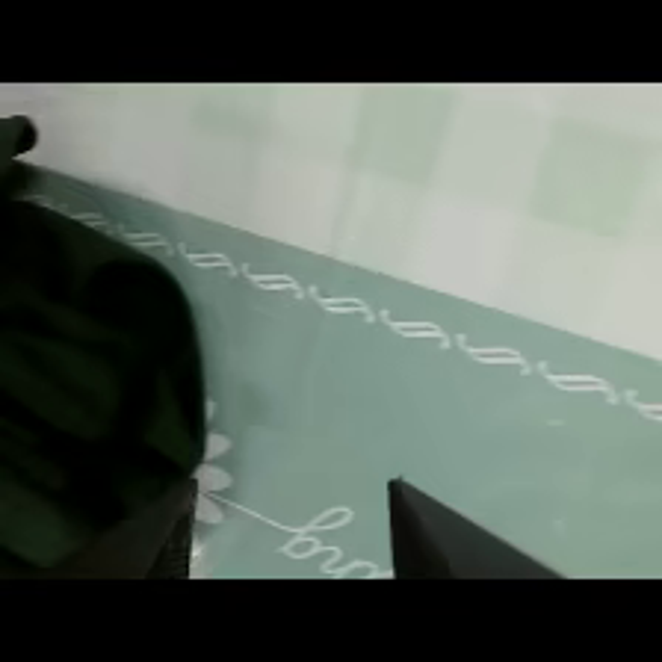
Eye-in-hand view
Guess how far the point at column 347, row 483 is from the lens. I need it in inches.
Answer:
about 12.8 inches
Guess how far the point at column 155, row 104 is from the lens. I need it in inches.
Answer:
about 12.5 inches
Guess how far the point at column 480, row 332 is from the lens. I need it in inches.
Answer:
about 11.4 inches
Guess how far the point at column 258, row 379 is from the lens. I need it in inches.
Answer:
about 13.0 inches
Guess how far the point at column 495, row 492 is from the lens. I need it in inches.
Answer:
about 11.8 inches
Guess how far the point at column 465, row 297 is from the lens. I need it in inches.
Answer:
about 11.3 inches
